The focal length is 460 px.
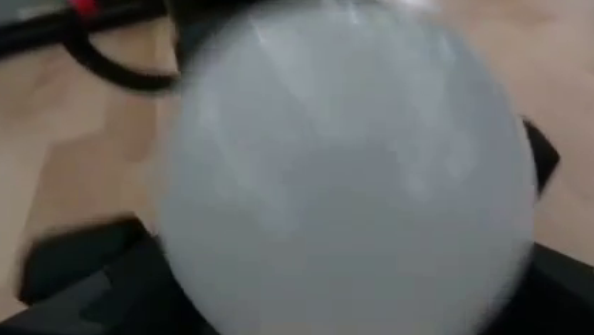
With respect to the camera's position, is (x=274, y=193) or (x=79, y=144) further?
(x=79, y=144)

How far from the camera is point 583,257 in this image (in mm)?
208

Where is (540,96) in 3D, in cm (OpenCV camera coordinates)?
(15.9, -4.7, 30.4)

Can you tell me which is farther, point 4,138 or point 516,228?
point 4,138

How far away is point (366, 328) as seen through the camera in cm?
6.6

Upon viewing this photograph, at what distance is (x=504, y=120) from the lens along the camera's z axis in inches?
2.75

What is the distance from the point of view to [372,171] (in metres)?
0.065

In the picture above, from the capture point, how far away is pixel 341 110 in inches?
2.61

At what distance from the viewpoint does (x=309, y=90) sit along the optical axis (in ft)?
0.220

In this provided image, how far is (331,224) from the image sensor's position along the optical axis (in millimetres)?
66

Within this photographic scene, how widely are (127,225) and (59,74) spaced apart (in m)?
0.386

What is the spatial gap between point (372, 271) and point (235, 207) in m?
0.021

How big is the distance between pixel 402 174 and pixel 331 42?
22mm

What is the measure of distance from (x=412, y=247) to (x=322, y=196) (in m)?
0.014

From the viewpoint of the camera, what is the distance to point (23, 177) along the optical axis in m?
0.333

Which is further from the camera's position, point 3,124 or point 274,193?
point 3,124

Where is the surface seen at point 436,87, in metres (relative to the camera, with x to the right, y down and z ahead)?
(0.020, -0.012, 0.068)

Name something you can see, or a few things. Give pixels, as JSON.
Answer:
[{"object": "glass", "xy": [348, 187]}]
